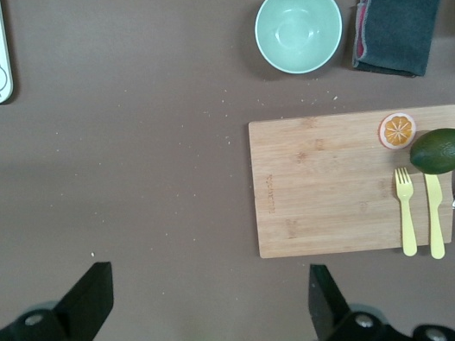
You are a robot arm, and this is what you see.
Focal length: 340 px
[request] Quick one: in the hand's frame, is the green bowl at (298, 23) up or down from the tool line, and how far?
a) down: 20.8 cm
b) up: 20.8 cm
[reply] b) up: 20.8 cm
[request] Please report the left/right offset of the cutting board at (323, 168) from the gripper.
a) left: 15.5 cm
b) right: 15.5 cm
[reply] b) right: 15.5 cm
[request] How far to go forward till I'm level with the cutting board at (323, 168)?
a) 21.9 cm
b) 37.6 cm
c) 7.4 cm
d) 12.7 cm
[reply] b) 37.6 cm
[request] Sideways adjustment for the green bowl at (298, 23)?
a) right: 10.6 cm
b) left: 10.6 cm
[reply] a) right: 10.6 cm
[request] The green bowl at (298, 23) — depth?
a) 106.2 cm
b) 49.3 cm
[reply] b) 49.3 cm
